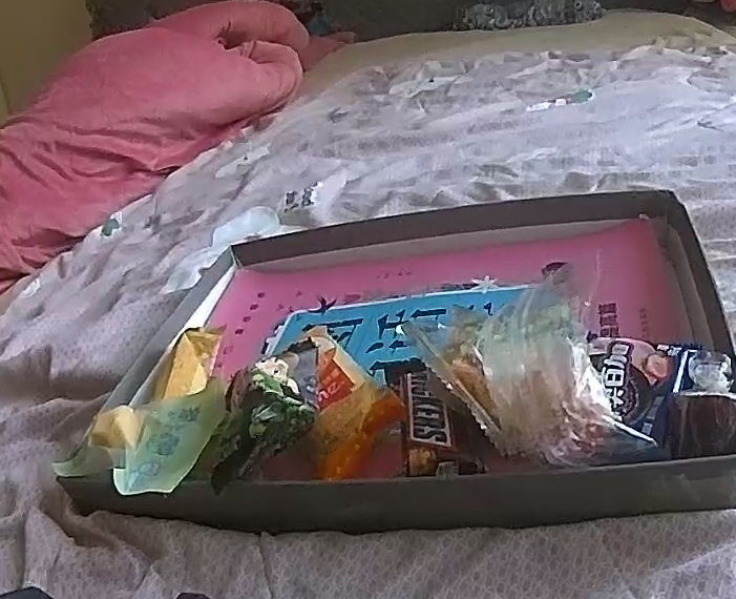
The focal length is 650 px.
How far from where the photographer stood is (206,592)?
0.770 feet

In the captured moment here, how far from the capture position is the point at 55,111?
0.786m

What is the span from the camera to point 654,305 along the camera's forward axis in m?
0.303

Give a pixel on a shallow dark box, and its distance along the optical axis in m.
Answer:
(714, 483), 0.184 m

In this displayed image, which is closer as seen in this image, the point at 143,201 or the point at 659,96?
the point at 659,96

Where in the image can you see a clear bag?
[538,379]

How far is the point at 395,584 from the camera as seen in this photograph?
212 mm

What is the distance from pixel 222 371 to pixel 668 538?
0.265 m

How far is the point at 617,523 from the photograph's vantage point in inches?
7.83

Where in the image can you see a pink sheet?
[610,275]

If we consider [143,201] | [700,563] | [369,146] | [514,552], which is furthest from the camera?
[143,201]

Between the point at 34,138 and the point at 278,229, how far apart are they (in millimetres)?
464

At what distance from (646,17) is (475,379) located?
1.664 meters

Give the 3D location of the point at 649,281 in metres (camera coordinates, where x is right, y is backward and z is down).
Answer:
(0.148, -0.322, -0.013)

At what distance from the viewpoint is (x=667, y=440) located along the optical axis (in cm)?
20.0

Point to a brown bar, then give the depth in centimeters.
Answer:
(429,420), 25.3 centimeters

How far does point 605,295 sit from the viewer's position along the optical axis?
324mm

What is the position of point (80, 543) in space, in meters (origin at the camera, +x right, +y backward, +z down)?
(-0.140, -0.268, 0.106)

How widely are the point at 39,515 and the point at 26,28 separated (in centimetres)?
293.8

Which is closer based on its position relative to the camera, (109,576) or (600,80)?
(109,576)

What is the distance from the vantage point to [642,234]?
1.163 ft
